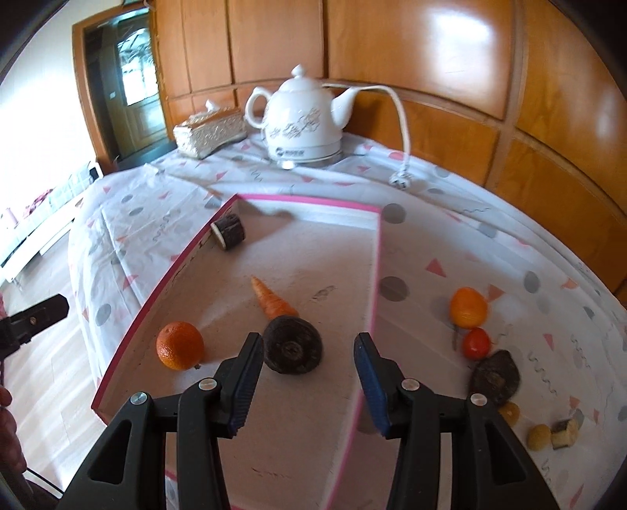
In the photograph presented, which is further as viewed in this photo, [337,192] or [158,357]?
[337,192]

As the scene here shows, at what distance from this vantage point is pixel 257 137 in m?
0.55

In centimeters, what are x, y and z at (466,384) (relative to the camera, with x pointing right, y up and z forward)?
(13.5, -9.4, 15.7)

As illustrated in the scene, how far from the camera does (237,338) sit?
19.0 centimetres

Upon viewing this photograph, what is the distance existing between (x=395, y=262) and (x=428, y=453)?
0.22 m

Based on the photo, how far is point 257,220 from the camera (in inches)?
11.75

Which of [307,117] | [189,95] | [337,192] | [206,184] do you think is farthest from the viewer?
[189,95]

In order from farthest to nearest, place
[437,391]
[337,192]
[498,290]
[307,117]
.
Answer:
[307,117]
[337,192]
[498,290]
[437,391]

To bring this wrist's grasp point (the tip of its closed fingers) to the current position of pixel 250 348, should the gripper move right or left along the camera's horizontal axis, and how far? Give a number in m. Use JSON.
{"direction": "left", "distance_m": 0.027}

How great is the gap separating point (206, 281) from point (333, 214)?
16.3cm

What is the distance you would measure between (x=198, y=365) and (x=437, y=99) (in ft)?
1.66

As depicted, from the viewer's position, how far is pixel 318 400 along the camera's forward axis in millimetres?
155

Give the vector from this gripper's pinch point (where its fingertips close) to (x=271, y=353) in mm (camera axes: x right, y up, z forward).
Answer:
(-26, -18, 29)

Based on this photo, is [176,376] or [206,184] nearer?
[176,376]

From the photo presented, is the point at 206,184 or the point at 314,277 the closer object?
the point at 314,277

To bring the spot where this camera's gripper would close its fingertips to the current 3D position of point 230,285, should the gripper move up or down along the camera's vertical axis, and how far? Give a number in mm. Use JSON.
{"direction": "up", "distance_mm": 25}

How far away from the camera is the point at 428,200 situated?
13.04 inches

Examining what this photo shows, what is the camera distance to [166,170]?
1.589 ft

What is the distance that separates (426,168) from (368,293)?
0.30 meters

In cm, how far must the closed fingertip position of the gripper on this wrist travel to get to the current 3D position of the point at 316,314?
7.6

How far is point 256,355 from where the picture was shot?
10.2cm

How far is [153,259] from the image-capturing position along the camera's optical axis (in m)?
0.26

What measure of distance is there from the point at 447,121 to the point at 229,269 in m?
0.42

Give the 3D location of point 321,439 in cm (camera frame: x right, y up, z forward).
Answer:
(0.9, -11.2, 13.5)

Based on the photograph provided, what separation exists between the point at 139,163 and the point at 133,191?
0.841 ft

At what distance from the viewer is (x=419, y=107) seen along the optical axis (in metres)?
0.32

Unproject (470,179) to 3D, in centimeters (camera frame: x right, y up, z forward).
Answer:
(29.6, 17.2, 34.1)
